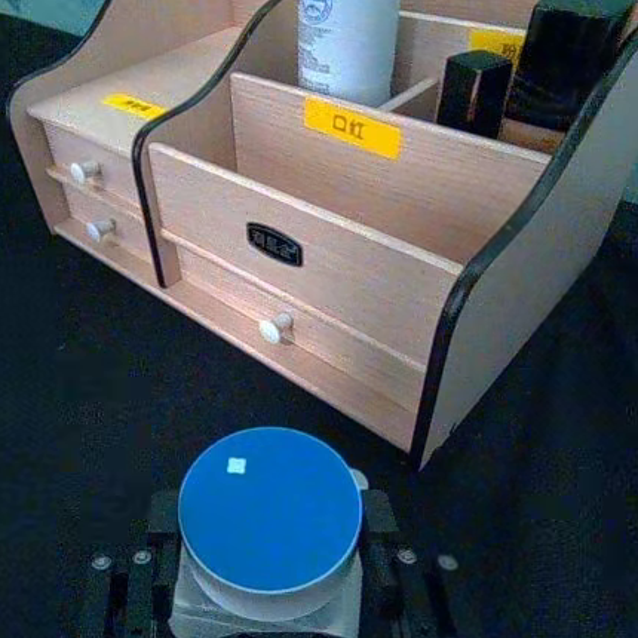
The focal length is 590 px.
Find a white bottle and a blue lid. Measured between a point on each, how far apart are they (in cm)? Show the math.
White bottle: pixel (346, 9), depth ≈ 24.0 cm
Blue lid: pixel (270, 500), depth ≈ 14.9 cm
Difference in the image plane ≈ 18.0 cm
Depth difference = 24.0 - 14.9 = 9.1 cm
Distance = sqrt(difference in the image plane^2 + depth difference^2) = sqrt(18.0^2 + 9.1^2) = 20.2 cm
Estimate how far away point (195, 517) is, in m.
0.15
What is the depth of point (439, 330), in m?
0.18
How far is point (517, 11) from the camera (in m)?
0.28
